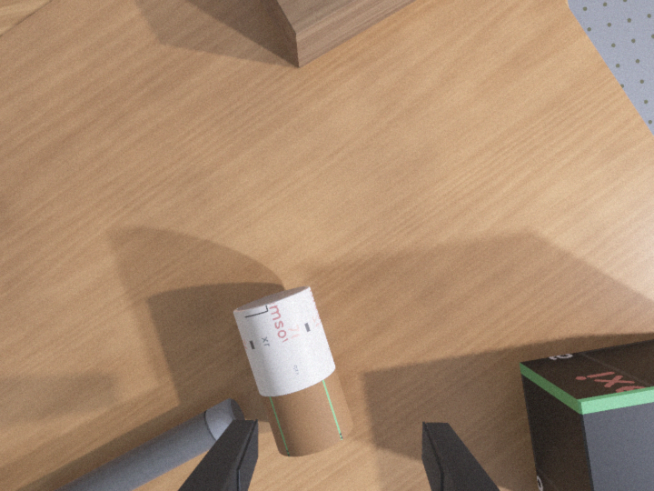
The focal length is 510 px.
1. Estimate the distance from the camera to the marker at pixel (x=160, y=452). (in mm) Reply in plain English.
The depth is 214 mm.
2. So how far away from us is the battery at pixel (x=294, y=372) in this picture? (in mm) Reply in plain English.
Approximately 196 mm.
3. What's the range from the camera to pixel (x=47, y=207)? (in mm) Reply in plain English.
Around 225 mm.
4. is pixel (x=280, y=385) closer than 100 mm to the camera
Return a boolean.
false
